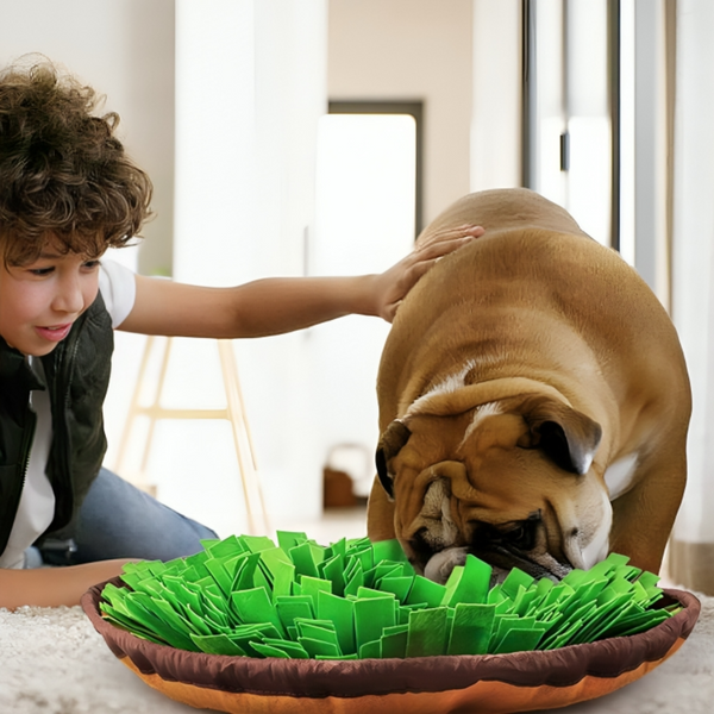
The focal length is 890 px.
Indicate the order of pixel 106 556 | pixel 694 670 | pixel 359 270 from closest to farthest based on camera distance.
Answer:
pixel 694 670 < pixel 106 556 < pixel 359 270

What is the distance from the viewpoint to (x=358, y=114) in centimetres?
430

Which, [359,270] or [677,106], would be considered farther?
[359,270]

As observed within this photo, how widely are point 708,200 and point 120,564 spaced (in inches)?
49.0

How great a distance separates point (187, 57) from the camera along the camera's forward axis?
3.42 meters

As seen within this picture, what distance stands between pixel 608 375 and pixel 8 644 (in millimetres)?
688

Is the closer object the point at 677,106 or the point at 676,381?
the point at 676,381

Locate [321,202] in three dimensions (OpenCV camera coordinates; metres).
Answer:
(-0.17, -0.74, 4.26)

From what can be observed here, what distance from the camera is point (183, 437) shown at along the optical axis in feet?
11.3

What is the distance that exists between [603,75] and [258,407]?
1.87 m

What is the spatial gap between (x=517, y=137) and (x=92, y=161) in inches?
92.0

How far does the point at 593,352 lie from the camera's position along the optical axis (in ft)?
3.42

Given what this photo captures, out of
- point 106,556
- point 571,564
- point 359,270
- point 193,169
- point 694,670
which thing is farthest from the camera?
point 359,270

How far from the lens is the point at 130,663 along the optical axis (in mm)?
587

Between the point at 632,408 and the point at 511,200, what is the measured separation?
0.47 m

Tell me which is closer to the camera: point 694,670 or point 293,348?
point 694,670

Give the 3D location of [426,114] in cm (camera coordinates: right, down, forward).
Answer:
(34, -118, 431)

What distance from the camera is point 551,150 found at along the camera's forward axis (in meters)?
2.86

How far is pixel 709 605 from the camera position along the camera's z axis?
90 centimetres

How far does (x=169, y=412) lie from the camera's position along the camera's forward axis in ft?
9.13

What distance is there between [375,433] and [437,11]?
6.64ft

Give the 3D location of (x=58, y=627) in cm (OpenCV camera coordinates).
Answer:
(-27, 24, 79)

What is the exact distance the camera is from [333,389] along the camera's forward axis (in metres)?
4.13
